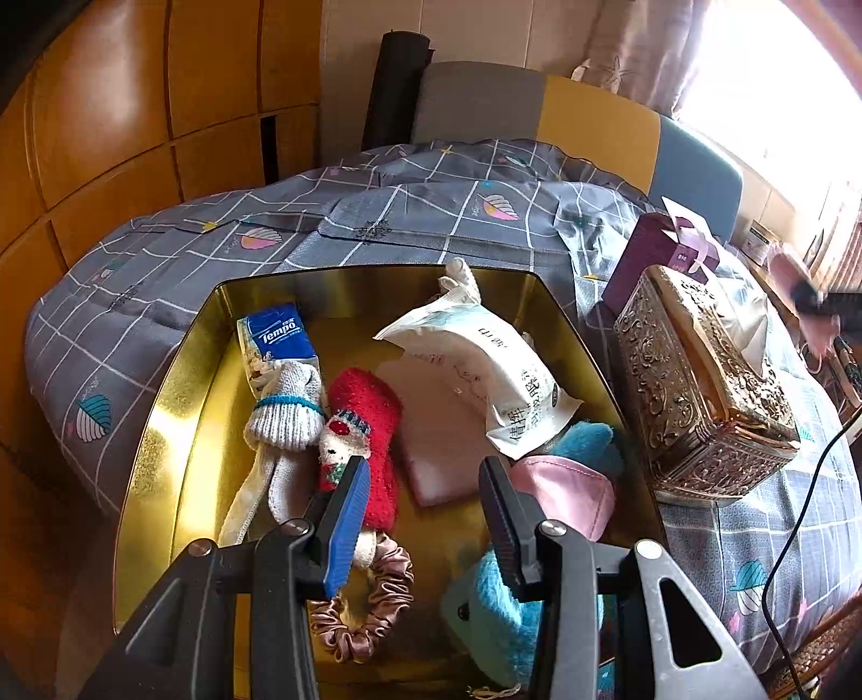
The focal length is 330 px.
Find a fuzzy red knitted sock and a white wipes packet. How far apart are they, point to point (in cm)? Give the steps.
Fuzzy red knitted sock: at (363, 404), depth ≈ 17.2 cm
White wipes packet: at (489, 365), depth ≈ 18.3 cm
Gap across the image ≈ 7.1 cm
Depth gap = 18.3 - 17.2 = 1.1 cm
Straight-line distance = √(gap across the image² + depth gap²) = √(7.1² + 1.1²) = 7.2 cm
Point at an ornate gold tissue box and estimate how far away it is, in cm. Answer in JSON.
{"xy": [687, 346], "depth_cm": 16.1}
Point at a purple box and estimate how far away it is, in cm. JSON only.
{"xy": [678, 242], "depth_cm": 22.6}
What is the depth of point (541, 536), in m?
0.07
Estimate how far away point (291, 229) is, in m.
0.41
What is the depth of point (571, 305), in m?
0.30
